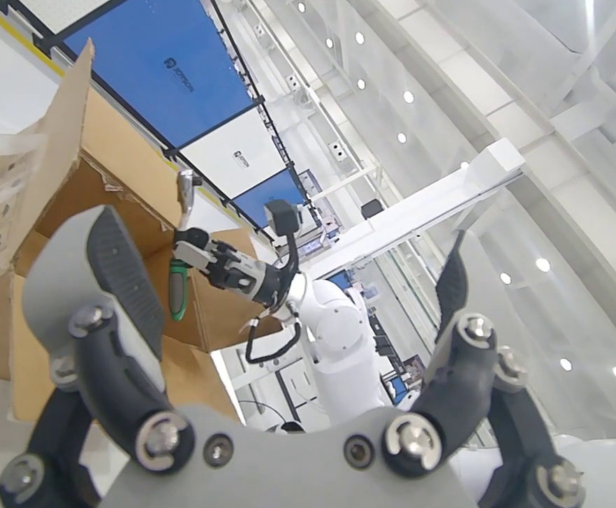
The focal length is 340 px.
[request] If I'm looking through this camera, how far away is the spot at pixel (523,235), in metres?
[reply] 7.06 m.
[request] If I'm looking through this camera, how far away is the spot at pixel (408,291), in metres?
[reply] 7.99 m.
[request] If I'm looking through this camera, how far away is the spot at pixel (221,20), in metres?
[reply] 2.32 m.
